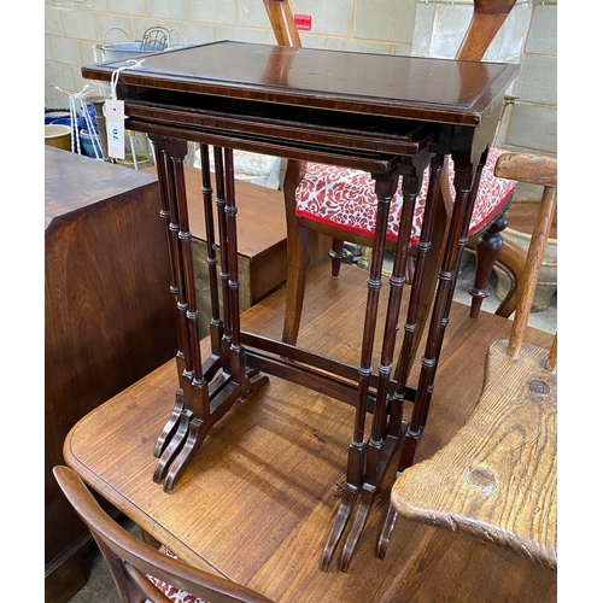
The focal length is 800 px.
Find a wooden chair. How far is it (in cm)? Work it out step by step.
Position in the image: (503, 425)
Edge pixels: (485, 540), (546, 161)
Span in the image = √((546 − 485)² + (540 − 161)²) = 384 px
Physical span ≈ 46.7 cm
Depth = focal length × physical span / span in the image = 800 × 46.7 / 384 = 97.3 cm
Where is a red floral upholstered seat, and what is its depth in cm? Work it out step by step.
Position in the image: (361, 200)
Edge pixels: (296, 200), (513, 191)
Span in the image = √((513 − 296)² + (200 − 191)²) = 217 px
Physical span ≈ 38.0 cm
Depth = focal length × physical span / span in the image = 800 × 38.0 / 217 = 140.1 cm
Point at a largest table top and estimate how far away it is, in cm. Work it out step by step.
Position in the image: (310, 95)
Edge pixels: (82, 74), (498, 103)
Span in the image = √((498 − 82)² + (103 − 74)²) = 417 px
Physical span ≈ 51.5 cm
Depth = focal length × physical span / span in the image = 800 × 51.5 / 417 = 98.8 cm
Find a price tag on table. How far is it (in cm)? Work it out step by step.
Position in the image: (115, 128)
Edge pixels: (113, 100), (117, 158)
Span in the image = √((117 − 113)² + (158 − 100)²) = 58 px
Physical span ≈ 7.6 cm
Depth = focal length × physical span / span in the image = 800 × 7.6 / 58 = 104.8 cm
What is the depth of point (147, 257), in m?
1.539
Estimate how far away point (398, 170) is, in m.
0.956
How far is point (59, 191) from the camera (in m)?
1.430
